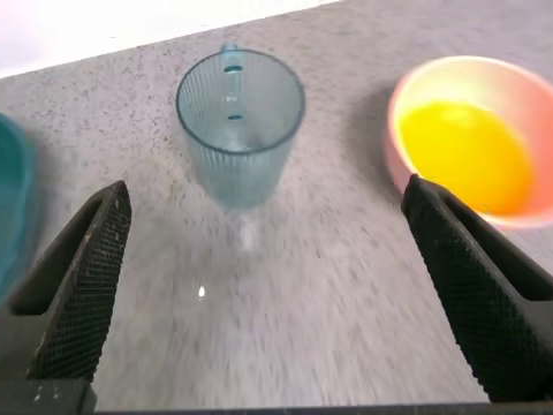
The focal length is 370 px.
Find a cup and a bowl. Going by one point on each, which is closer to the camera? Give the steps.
Cup: at (242, 80), depth ≈ 26.8 cm
Bowl: at (485, 82), depth ≈ 30.6 cm
Comparison: 26.8 < 30.6
Closer to the camera: cup
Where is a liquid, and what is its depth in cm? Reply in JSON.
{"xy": [468, 151], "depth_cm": 31.5}
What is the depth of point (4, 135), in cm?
27.4
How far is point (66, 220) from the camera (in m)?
0.323
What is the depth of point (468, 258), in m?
0.086
